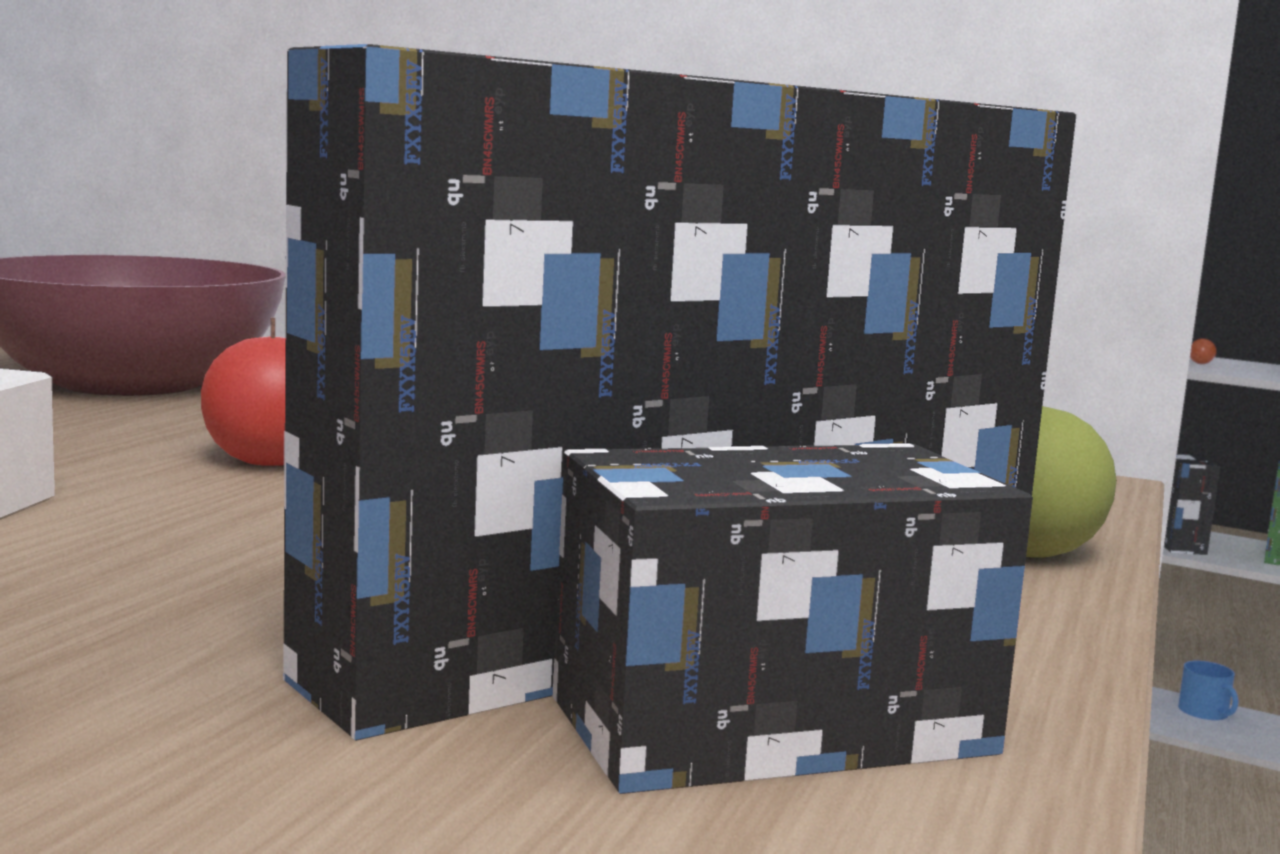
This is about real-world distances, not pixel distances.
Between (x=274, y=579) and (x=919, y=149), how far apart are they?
0.284m

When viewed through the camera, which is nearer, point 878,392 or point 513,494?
point 513,494

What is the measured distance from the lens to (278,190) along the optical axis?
1343 millimetres

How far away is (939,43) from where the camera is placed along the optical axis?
110.0 centimetres

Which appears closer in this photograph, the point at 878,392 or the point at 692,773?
the point at 692,773

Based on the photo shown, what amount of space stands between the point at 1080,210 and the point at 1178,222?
7.2cm

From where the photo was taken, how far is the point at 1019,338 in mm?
533

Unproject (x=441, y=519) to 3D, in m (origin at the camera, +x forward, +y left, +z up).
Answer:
(0.393, 0.056, -0.026)

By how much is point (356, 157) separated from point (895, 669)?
0.662 ft

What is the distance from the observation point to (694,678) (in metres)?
0.368

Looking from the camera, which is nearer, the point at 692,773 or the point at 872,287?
the point at 692,773

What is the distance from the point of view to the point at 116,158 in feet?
4.610

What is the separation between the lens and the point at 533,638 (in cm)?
42.1

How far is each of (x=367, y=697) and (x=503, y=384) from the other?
96 millimetres

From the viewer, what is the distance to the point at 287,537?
41.8cm

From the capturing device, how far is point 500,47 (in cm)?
123.5

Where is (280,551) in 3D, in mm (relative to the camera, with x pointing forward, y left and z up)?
(560, 145, -50)

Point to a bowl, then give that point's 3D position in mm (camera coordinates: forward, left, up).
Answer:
[130,320], at (796, 291, 61)
